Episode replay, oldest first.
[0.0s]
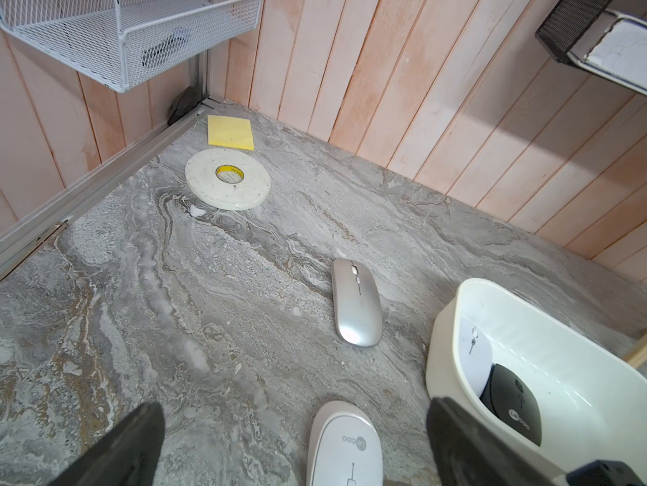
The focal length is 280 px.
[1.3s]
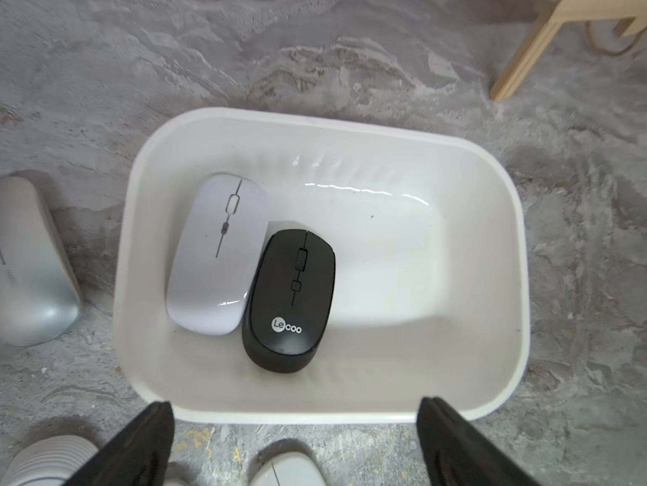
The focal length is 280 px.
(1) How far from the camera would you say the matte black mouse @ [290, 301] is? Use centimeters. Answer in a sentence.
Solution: Looking through the camera, the matte black mouse @ [290, 301] is about 18.9 centimetres away.
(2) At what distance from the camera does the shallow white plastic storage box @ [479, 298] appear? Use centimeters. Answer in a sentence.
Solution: From the lens, the shallow white plastic storage box @ [479, 298] is about 21.7 centimetres away.
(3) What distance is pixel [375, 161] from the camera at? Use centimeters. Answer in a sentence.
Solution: Measured from the camera, pixel [375, 161] is 21.3 centimetres away.
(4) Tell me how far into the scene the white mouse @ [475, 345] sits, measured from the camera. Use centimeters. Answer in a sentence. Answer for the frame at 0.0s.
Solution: Looking through the camera, the white mouse @ [475, 345] is about 33.0 centimetres away.
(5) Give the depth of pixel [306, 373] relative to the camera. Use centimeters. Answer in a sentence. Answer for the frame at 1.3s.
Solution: Pixel [306, 373] is at a depth of 20.3 centimetres.
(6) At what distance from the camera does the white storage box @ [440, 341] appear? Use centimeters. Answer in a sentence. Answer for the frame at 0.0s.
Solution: The depth of the white storage box @ [440, 341] is 30.3 centimetres.
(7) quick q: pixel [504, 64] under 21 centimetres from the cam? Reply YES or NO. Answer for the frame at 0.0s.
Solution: NO
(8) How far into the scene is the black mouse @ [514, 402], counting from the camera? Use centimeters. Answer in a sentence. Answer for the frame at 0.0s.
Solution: Relative to the camera, the black mouse @ [514, 402] sits at a depth of 29.6 centimetres.
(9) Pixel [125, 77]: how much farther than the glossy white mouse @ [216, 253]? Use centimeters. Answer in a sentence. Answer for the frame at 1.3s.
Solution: Pixel [125, 77] is more remote from the camera than the glossy white mouse @ [216, 253] by 2.9 centimetres.
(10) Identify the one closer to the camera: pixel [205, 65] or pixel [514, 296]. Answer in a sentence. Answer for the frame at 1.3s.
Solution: In the depth comparison of pixel [205, 65] and pixel [514, 296], the closer one is pixel [514, 296].
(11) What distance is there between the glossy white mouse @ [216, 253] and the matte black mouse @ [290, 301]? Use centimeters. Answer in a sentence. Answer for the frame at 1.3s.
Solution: The distance of the glossy white mouse @ [216, 253] from the matte black mouse @ [290, 301] is about 5.8 centimetres.
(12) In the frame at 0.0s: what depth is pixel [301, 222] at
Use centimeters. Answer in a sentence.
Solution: Seen from the camera, pixel [301, 222] lies at a depth of 40.4 centimetres.
